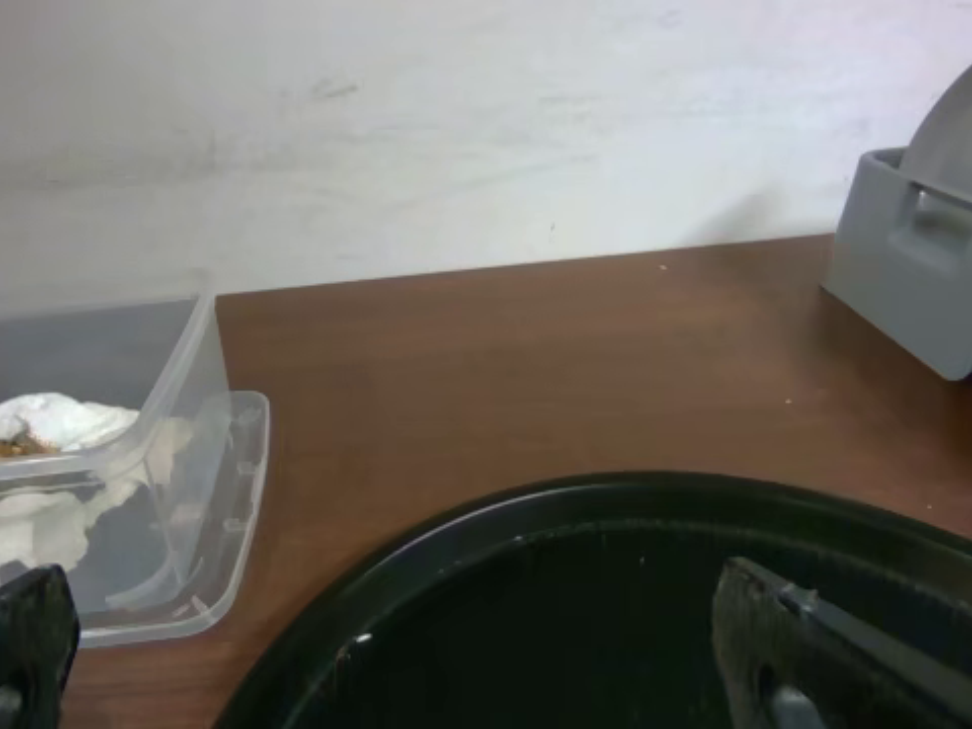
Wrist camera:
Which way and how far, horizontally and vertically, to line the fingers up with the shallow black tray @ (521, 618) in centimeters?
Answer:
5.4 cm to the right; 15.3 cm down
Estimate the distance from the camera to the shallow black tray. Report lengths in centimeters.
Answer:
28.6 cm
